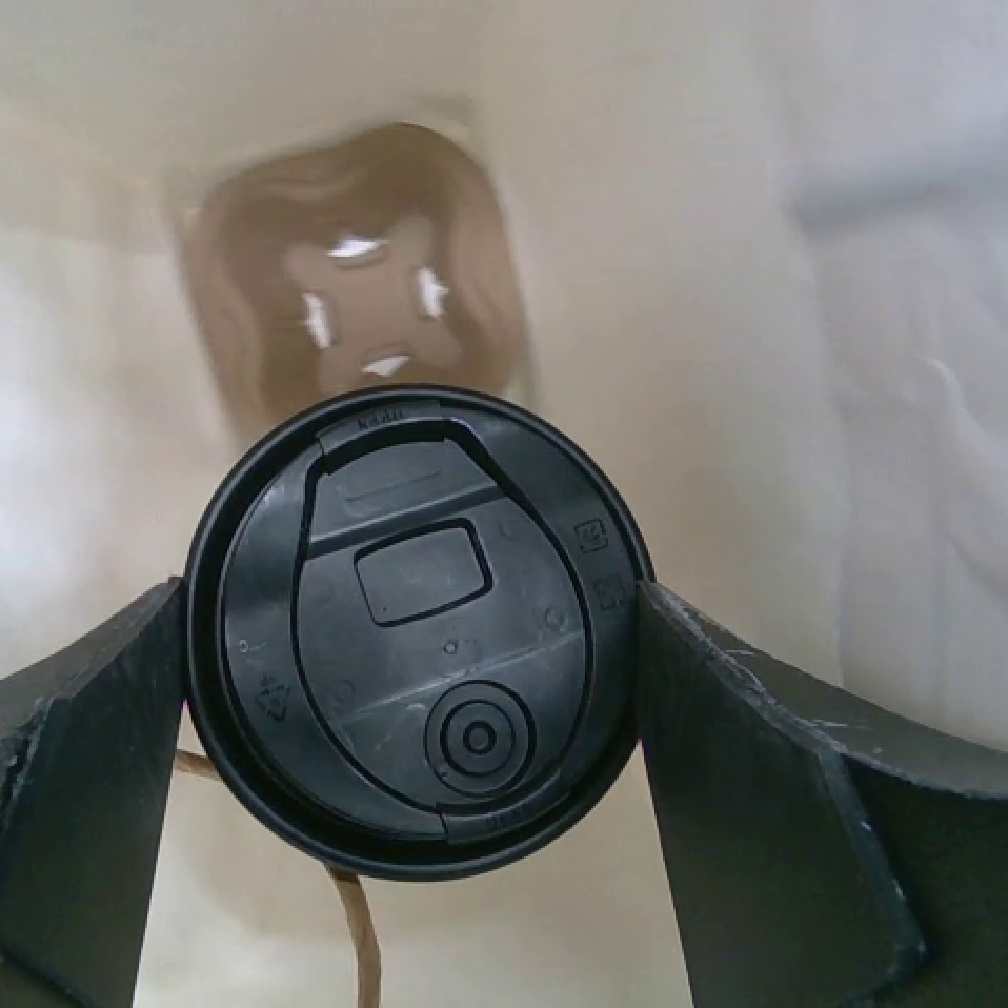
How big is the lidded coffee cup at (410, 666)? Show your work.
True size ≈ 8.2 cm
Edge pixels: (394, 879), (432, 388)
Size in pixels = √((432 - 394)² + (879 - 388)²) = 492 px
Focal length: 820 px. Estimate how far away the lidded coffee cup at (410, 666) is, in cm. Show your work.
Distance = focal length × true size / size in pixels = 820 × 8.2 / 492 = 13.7 cm
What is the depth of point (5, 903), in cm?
8.0
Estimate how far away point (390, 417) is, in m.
0.142
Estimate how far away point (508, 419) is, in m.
0.145
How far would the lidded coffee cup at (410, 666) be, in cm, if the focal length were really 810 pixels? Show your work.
Distance = focal length × true size / size in pixels = 810 × 8.2 / 492 = 13.5 cm
